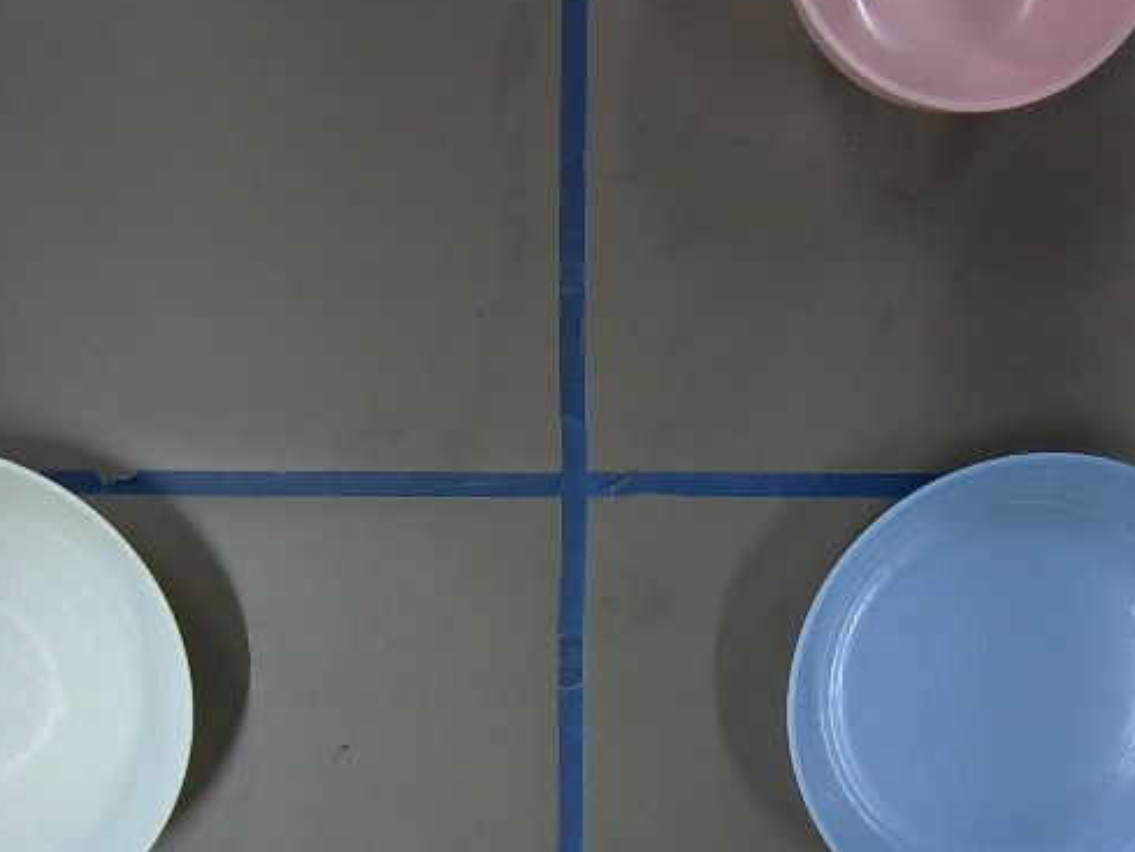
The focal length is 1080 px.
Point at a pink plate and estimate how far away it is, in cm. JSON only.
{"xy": [931, 35], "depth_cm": 41.7}
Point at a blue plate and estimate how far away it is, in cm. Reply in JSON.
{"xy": [1038, 679], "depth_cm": 44.8}
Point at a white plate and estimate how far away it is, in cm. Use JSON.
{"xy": [12, 655], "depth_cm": 43.5}
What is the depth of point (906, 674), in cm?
44.6
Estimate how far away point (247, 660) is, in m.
0.45
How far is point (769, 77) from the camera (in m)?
0.42
